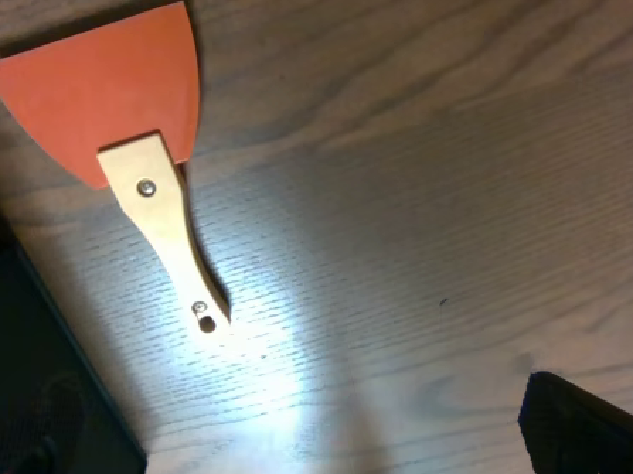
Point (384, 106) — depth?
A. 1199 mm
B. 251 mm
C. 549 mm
B. 251 mm
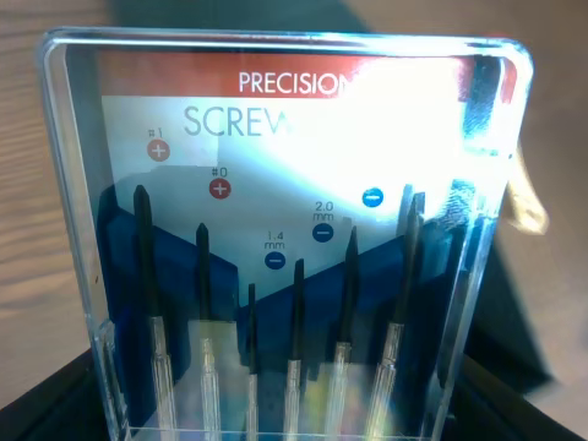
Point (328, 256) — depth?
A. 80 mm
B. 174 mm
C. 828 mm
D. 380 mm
A. 80 mm
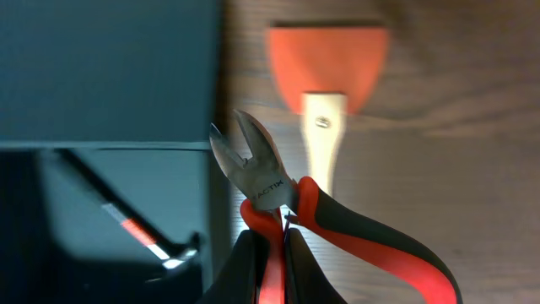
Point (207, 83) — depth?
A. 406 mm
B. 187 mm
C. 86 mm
B. 187 mm
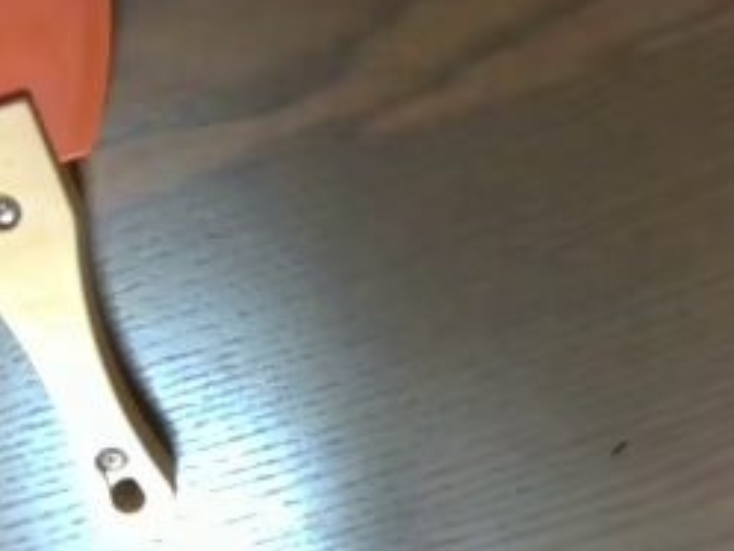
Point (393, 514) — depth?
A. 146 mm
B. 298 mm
B. 298 mm
